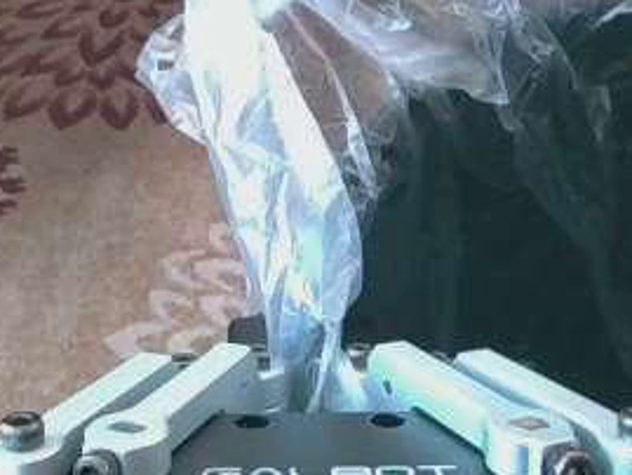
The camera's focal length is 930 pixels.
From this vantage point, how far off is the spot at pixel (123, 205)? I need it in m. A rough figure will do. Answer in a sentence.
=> The range from the camera to the spot at pixel (123, 205) is 0.94 m.
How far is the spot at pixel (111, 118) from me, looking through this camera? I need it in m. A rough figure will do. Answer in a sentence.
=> The spot at pixel (111, 118) is at a depth of 1.04 m.
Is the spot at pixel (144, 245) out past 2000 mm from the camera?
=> No
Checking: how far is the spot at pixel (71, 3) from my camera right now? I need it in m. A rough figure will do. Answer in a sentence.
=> From the lens, the spot at pixel (71, 3) is about 1.23 m away.
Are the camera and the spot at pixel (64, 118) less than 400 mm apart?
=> No
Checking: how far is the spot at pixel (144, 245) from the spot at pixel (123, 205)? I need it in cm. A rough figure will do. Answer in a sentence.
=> The straight-line distance between the spot at pixel (144, 245) and the spot at pixel (123, 205) is 7 cm.
